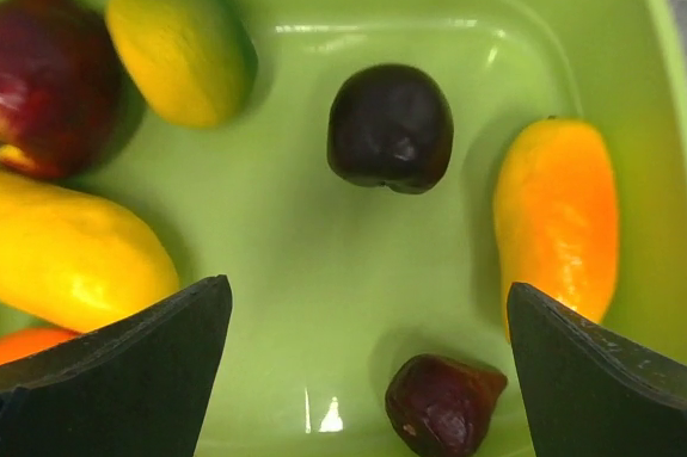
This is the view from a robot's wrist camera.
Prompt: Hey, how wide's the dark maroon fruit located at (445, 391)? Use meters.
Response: I'd estimate 0.050 m.

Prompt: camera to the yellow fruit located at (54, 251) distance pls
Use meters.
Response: It's roughly 0.226 m from the lens.

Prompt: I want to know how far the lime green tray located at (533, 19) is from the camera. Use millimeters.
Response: The depth is 282 mm.

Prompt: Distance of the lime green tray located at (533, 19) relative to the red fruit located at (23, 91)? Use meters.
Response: 0.250 m or so.

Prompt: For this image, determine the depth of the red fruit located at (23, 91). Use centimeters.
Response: About 21.7 cm.

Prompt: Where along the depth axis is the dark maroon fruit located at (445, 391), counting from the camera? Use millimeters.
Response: 236 mm or so.

